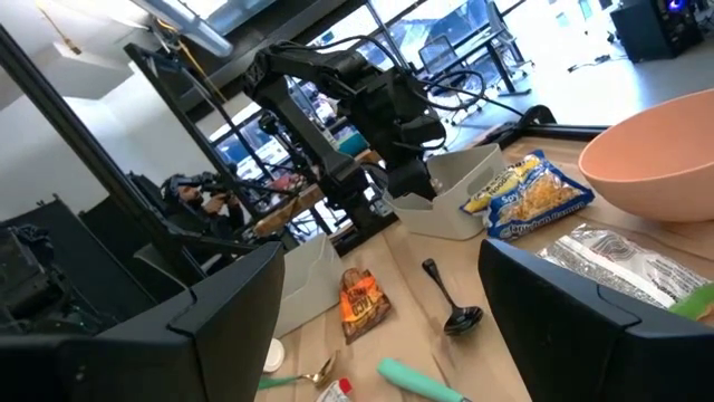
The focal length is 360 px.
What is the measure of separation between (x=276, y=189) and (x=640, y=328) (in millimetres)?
2222

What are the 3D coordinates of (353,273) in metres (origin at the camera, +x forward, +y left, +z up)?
(0.571, 0.002, -0.116)

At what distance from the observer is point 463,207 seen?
0.500 meters

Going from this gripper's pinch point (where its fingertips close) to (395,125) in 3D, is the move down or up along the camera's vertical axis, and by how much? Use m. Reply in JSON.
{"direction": "up", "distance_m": 0.131}

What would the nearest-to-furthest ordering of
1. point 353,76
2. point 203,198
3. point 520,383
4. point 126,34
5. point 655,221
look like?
point 520,383 < point 655,221 < point 353,76 < point 203,198 < point 126,34

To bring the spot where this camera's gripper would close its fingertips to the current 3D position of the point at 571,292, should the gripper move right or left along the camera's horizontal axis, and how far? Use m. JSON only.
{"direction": "right", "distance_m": 0.032}

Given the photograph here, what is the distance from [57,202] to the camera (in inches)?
121.95

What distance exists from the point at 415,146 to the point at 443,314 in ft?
0.873

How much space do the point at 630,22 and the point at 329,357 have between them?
378.6 cm

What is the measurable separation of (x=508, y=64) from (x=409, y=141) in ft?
14.030

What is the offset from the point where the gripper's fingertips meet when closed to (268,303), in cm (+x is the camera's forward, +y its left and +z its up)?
(-1.8, 3.2, -0.8)

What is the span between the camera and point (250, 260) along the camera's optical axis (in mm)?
90

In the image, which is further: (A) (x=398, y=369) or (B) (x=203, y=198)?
(B) (x=203, y=198)

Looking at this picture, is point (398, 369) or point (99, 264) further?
point (99, 264)

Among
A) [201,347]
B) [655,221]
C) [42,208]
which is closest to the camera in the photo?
[201,347]

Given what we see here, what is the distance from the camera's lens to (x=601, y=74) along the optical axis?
3388mm

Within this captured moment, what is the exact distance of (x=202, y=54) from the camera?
4.107m

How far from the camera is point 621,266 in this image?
0.277m

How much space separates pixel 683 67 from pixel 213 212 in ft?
10.866

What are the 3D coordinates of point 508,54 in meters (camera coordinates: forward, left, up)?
(4.182, -1.773, 1.663)

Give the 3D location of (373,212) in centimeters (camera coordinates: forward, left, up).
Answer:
(77.0, -3.9, -3.0)

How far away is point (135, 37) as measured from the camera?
3.496m

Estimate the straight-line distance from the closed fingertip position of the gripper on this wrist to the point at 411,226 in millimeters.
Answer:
534

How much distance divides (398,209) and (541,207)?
246mm

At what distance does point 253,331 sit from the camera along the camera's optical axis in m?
0.082

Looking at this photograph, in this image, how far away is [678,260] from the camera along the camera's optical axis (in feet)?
0.974

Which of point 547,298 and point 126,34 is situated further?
point 126,34
